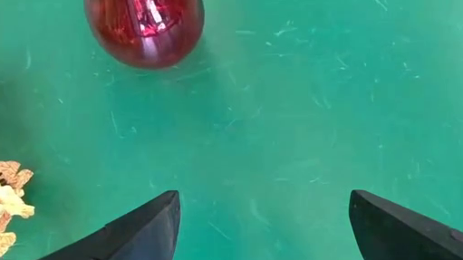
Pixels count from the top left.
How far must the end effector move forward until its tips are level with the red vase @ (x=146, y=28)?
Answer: about 6.2 centimeters
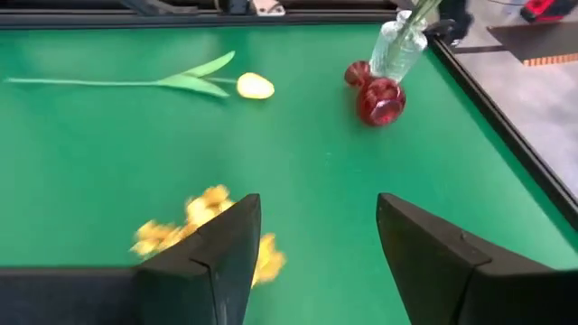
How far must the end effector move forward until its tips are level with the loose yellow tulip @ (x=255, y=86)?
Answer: about 33.0 centimeters
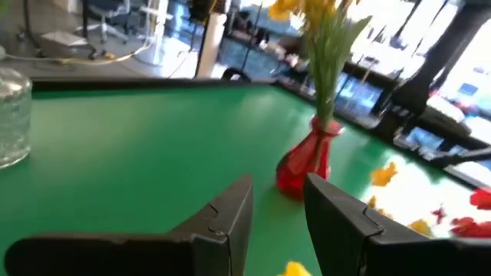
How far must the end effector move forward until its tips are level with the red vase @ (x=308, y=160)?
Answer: about 18.6 centimeters
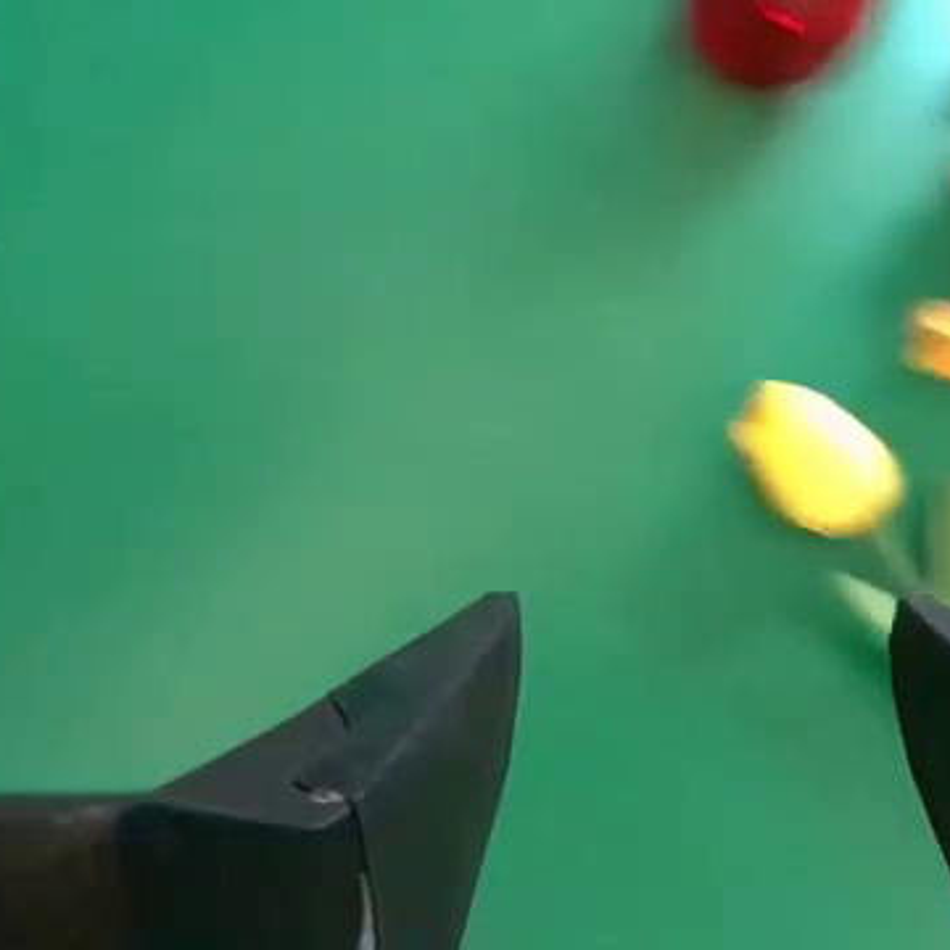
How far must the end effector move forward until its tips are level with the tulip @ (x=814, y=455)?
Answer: about 14.8 centimeters
